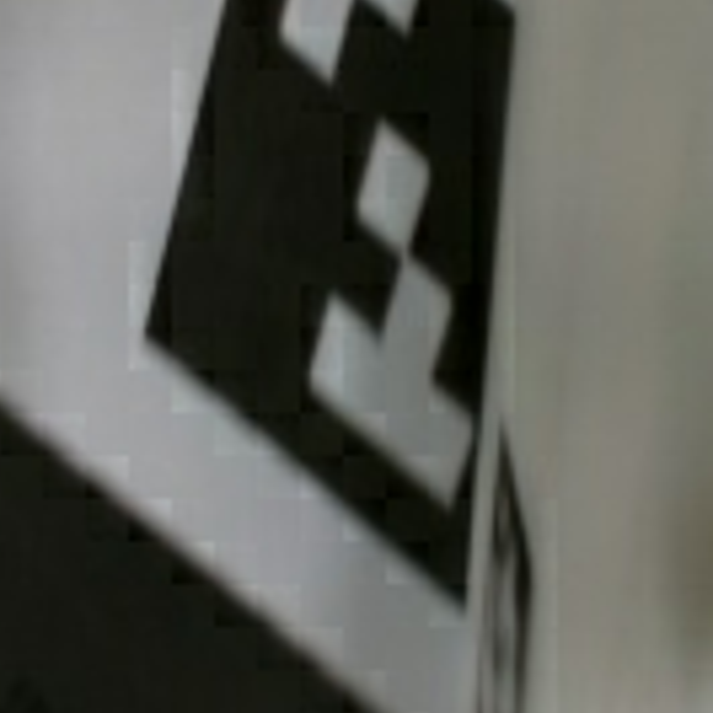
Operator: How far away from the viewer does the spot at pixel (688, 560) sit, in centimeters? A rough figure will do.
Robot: 10 cm or so.
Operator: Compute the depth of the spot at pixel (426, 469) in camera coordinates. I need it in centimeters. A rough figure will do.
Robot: That's 10 cm.
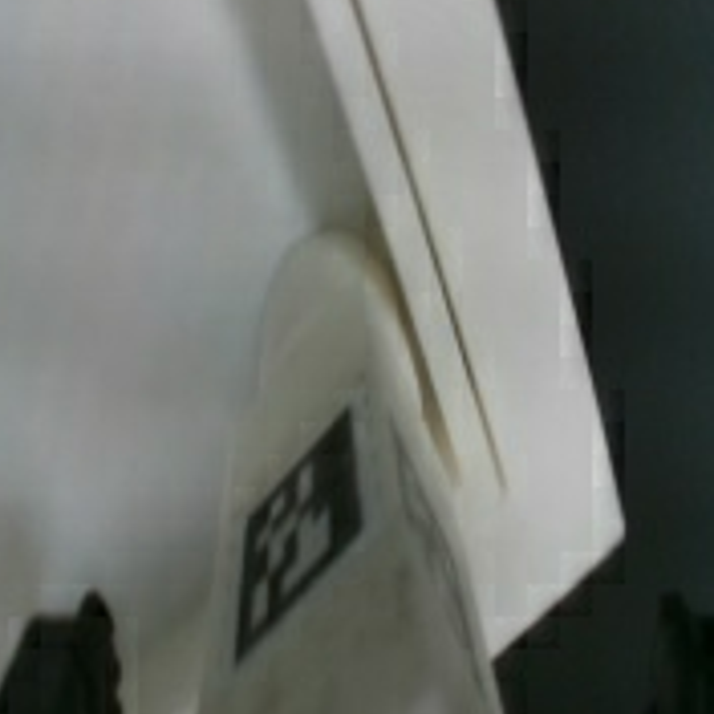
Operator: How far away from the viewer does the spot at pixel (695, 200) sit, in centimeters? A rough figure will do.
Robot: 16 cm or so.
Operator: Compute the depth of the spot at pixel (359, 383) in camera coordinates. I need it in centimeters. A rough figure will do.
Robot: That's 10 cm.
